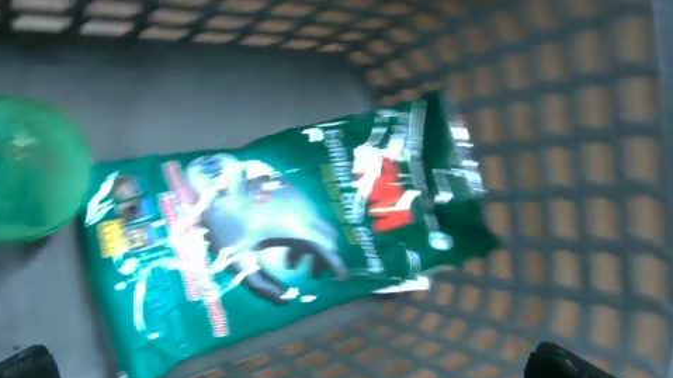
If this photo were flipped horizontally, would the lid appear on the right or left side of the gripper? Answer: right
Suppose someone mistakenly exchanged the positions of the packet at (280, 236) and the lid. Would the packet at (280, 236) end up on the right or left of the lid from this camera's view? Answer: left
